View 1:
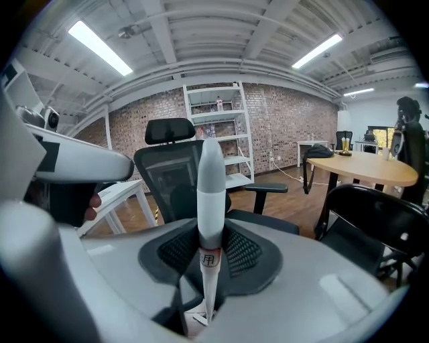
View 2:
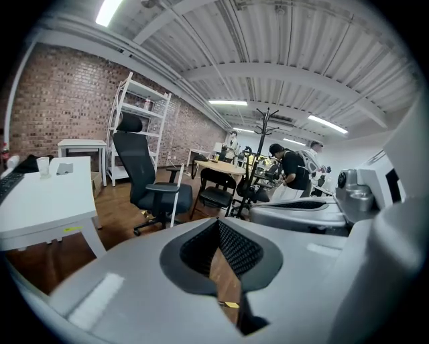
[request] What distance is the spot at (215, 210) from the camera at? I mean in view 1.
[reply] 0.075 metres
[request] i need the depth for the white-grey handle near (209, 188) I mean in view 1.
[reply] 0.071 metres
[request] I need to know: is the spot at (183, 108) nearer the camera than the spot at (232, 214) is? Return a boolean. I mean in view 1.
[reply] false
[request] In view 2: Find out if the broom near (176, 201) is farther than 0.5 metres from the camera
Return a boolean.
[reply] true
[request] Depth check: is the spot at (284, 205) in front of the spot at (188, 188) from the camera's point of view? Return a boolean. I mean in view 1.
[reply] false
